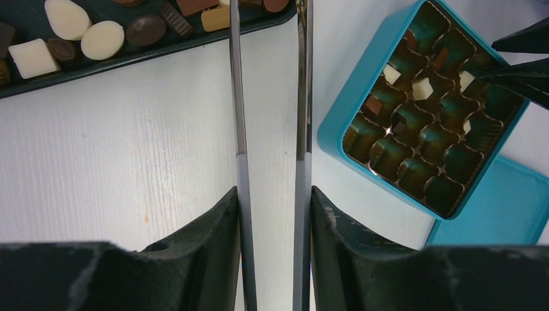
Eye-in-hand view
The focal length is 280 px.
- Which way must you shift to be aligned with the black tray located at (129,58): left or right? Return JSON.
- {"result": "left"}
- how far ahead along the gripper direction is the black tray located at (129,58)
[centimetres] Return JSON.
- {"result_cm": 14.4}
